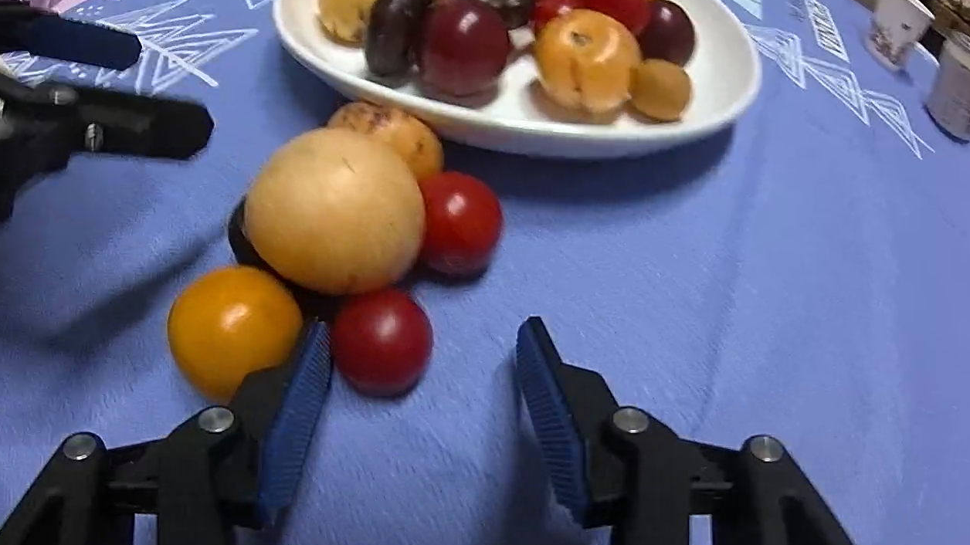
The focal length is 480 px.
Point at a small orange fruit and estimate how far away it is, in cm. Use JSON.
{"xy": [234, 323], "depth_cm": 10.3}
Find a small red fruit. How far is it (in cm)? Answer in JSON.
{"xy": [380, 333], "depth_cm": 11.3}
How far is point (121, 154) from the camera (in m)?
0.103
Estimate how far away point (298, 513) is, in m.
0.102
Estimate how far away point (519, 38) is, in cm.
22.8
